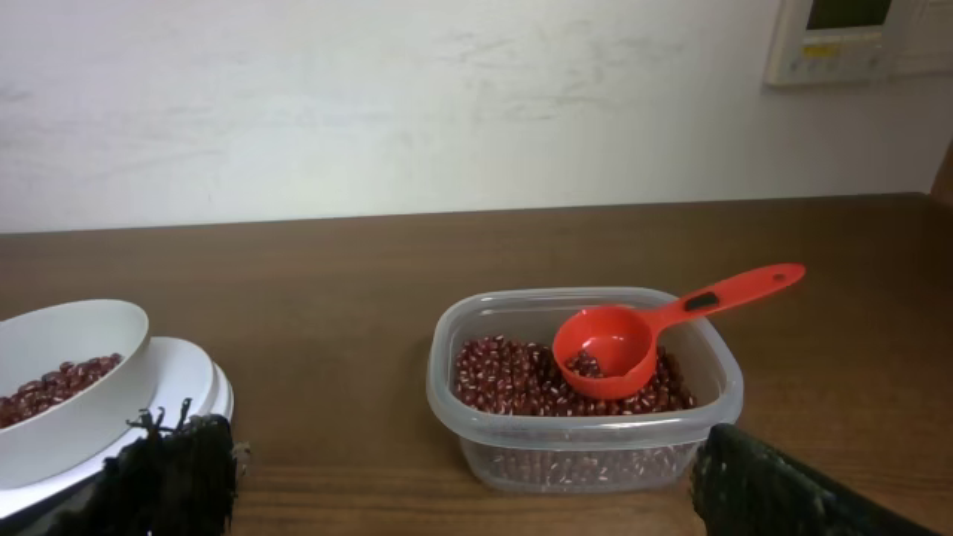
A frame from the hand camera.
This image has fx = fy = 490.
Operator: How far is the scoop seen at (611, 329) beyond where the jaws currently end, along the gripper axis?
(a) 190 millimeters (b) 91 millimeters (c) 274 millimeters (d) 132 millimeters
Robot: (a) 190 millimeters
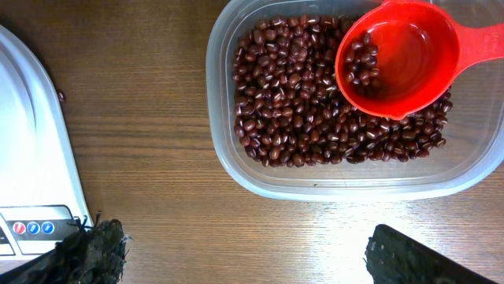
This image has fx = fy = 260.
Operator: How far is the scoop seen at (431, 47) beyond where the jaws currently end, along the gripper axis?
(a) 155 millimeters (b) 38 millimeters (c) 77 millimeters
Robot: (c) 77 millimeters
